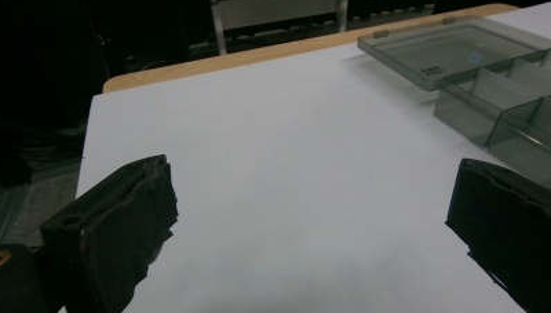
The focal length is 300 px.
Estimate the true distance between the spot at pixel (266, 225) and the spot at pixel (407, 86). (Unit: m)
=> 0.248m.
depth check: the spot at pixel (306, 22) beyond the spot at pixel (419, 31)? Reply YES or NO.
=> YES.
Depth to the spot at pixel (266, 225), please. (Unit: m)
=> 0.214m.
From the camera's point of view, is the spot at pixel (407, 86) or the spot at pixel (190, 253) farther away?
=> The spot at pixel (407, 86).
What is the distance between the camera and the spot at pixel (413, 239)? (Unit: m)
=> 0.198m.
